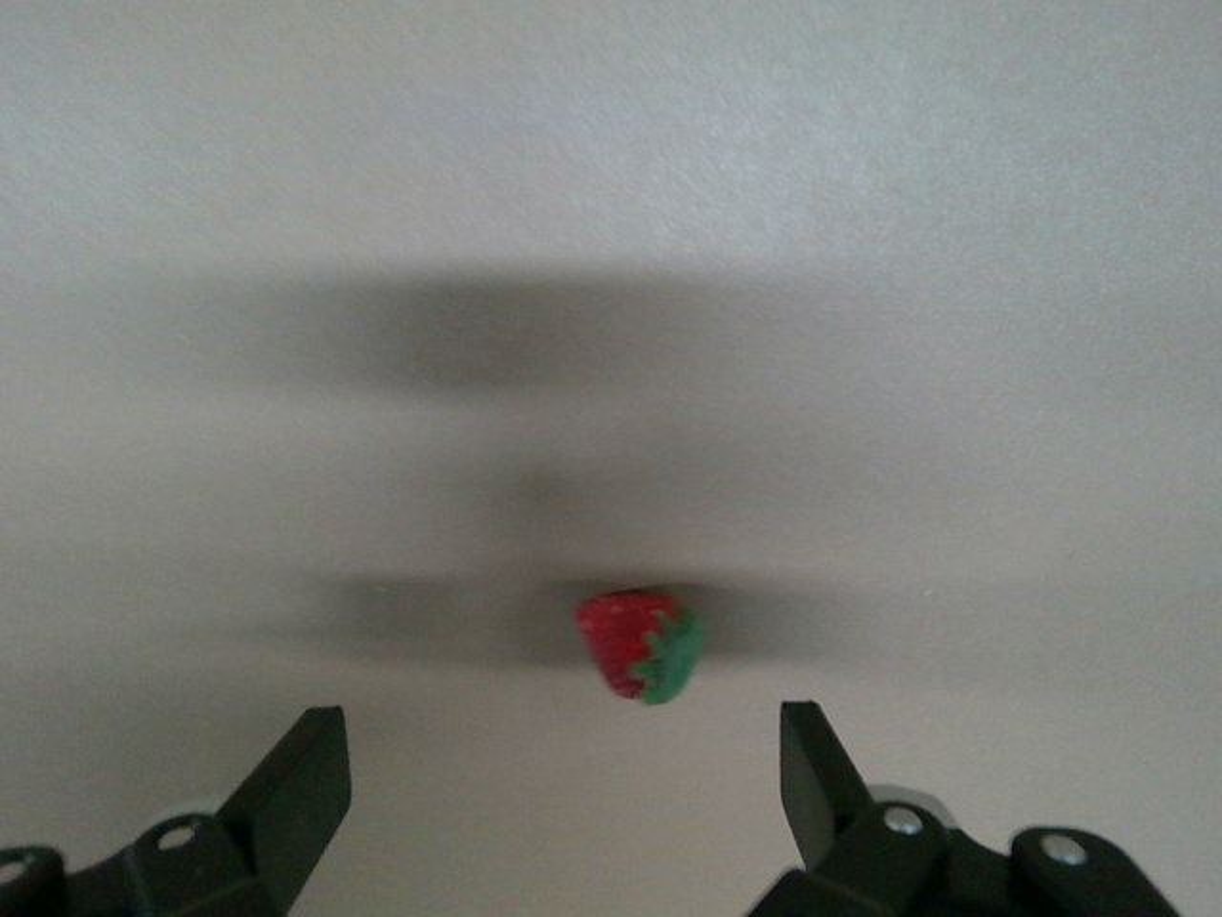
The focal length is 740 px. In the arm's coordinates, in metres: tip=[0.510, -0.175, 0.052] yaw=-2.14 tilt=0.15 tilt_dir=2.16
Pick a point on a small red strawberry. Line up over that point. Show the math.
Small red strawberry: at (642, 639)
Where the gripper would land: (588, 620)
Gap right in the picture ~ 0.015 m
Gap up in the picture ~ -0.002 m
Picture right, in the arm's axes = (cos(yaw), sin(yaw)) = (cos(-2.14), sin(-2.14)) = (-0.539, -0.842)
Picture up, in the arm's axes = (-sin(yaw), cos(yaw)) = (0.842, -0.539)
Move = gap right * picture right + gap up * picture up = 0.015 * (-0.539, -0.842) + (-0.002) * (0.842, -0.539) = (-0.010, -0.012) m
New position = tip + move = (0.510, -0.175) + (-0.010, -0.012) = (0.500, -0.187) m
Distance to move = sqrt((-0.010)**2 + (-0.012)**2) = 0.016 m
Already lined up (within 0.02 m)? 0.016 < 0.02, so yes
